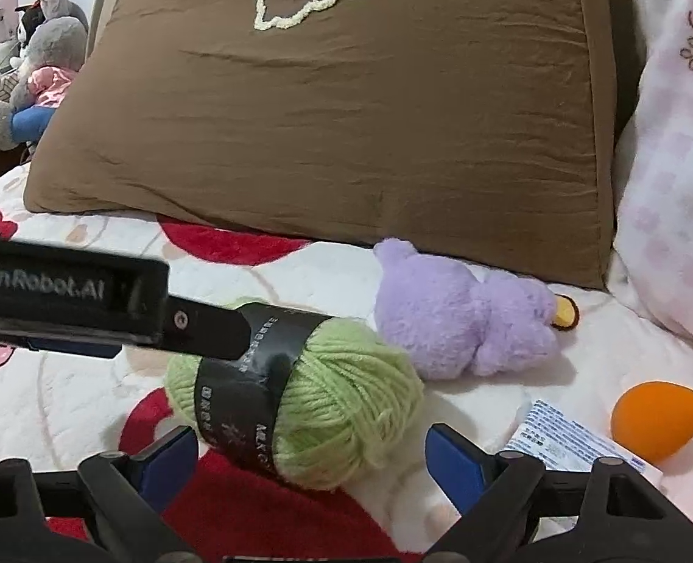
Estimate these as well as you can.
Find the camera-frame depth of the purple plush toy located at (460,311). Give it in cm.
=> 22.4 cm
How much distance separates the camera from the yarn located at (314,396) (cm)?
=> 16.5 cm
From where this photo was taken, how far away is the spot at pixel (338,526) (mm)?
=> 178 mm
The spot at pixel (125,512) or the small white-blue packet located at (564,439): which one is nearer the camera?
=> the spot at pixel (125,512)
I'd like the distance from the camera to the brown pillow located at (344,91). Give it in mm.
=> 282 mm
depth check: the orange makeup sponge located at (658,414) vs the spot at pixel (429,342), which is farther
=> the spot at pixel (429,342)
